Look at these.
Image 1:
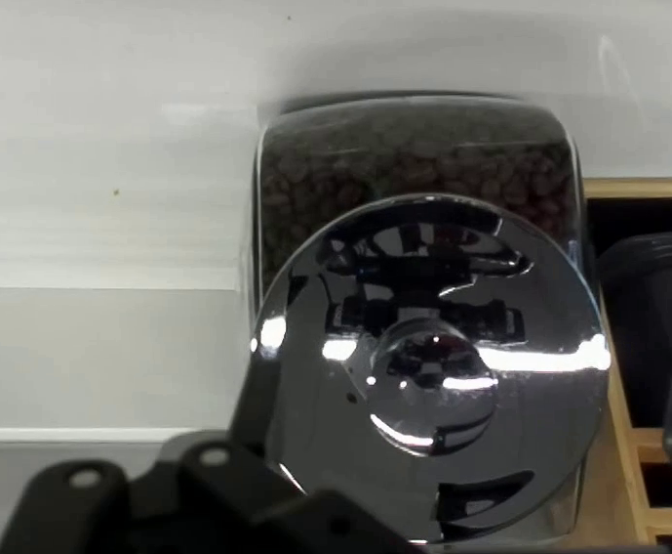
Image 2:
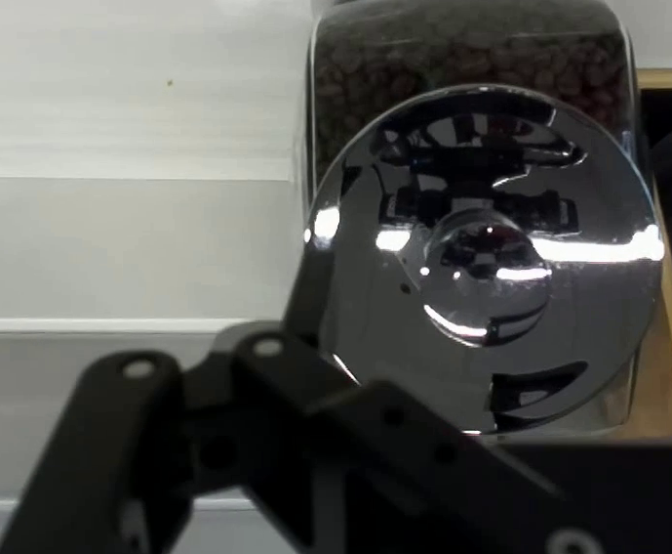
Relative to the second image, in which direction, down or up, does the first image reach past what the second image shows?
Up
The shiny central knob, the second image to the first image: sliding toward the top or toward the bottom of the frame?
Toward the bottom
